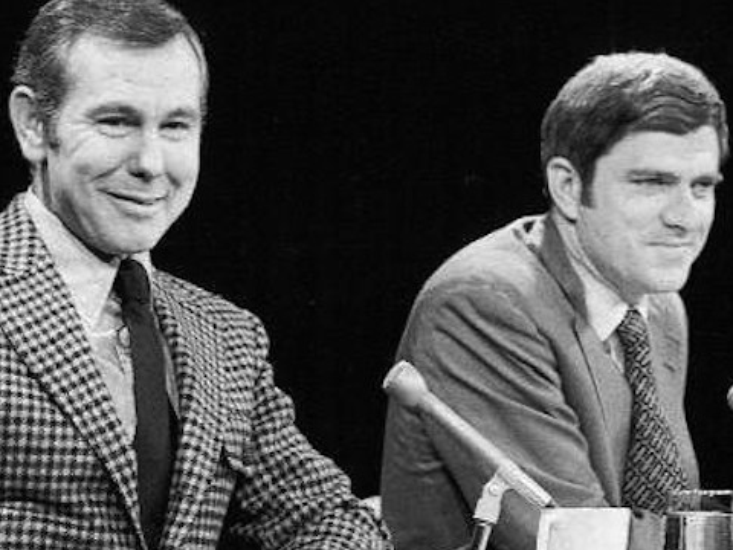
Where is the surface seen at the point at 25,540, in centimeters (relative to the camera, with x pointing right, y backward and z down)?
(-32, -424, 25)

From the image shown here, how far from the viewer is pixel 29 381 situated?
4254mm

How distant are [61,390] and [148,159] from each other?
1.35ft

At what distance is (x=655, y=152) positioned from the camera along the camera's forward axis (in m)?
5.85

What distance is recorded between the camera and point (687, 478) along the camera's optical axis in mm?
5895

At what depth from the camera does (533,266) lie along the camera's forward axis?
584 cm

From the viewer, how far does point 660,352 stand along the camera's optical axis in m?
6.38

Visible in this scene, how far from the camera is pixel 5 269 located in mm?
4381

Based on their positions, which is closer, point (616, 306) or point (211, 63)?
point (616, 306)

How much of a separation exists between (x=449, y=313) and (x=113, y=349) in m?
1.14

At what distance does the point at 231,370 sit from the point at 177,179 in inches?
8.1

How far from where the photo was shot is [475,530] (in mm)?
4580

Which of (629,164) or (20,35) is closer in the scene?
(629,164)

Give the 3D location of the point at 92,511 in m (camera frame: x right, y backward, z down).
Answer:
(-0.26, -4.30, 0.22)

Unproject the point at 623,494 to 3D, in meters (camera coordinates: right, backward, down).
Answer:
(0.33, -5.77, 0.28)

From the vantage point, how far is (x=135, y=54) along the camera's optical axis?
4.60m

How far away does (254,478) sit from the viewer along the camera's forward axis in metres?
4.70

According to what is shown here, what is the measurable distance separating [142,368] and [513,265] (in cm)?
134

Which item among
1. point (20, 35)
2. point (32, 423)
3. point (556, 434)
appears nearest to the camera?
point (32, 423)

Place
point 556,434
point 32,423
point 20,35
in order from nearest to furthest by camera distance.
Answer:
point 32,423, point 556,434, point 20,35

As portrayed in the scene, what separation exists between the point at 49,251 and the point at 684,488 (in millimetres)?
1567

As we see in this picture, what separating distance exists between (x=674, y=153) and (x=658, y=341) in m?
0.61

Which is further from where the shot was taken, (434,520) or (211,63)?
(211,63)
